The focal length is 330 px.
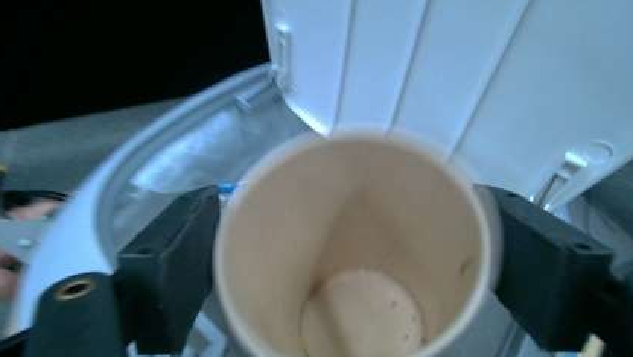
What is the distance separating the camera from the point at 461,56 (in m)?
0.126

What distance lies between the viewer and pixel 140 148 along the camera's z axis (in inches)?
6.16

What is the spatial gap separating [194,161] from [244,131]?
1.38 inches

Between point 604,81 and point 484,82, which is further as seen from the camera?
point 484,82

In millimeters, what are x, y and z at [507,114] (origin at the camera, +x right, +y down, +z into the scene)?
(73, -24, 126)

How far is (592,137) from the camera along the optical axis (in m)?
0.111

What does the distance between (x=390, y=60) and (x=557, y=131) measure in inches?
2.77

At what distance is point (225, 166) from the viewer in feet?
0.642

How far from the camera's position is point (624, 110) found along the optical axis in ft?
0.334

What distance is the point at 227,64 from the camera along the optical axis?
1409mm

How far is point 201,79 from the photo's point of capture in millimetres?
1413

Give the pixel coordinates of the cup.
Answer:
(358,248)

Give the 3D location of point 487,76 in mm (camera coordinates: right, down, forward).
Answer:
(64, -38, 124)

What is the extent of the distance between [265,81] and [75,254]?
125 millimetres

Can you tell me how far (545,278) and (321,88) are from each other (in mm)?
143

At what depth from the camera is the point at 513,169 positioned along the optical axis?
135mm

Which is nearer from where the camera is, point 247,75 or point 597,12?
point 597,12

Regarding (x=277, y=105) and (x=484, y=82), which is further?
(x=277, y=105)
